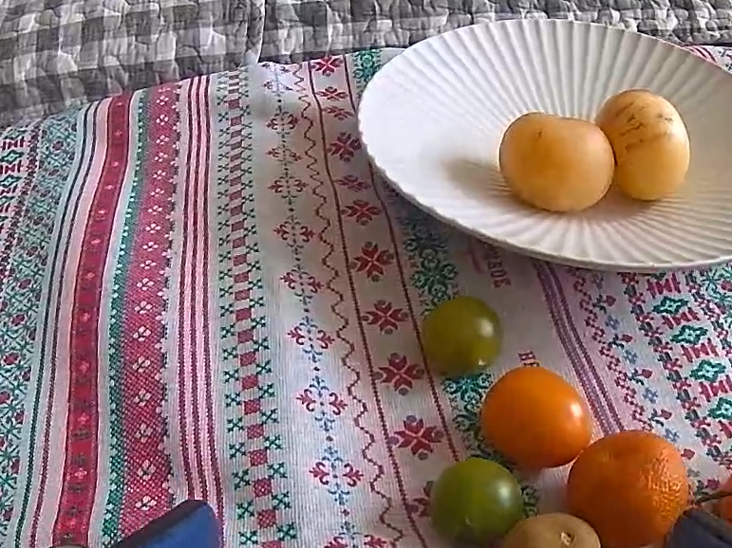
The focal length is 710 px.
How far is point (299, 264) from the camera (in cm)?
29.1
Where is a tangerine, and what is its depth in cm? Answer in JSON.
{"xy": [628, 484], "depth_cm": 20.0}
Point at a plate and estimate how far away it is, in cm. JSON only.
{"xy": [438, 108], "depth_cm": 33.6}
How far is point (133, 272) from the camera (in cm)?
28.2
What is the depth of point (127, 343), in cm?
25.7
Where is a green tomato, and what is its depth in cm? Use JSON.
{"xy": [475, 497], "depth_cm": 20.6}
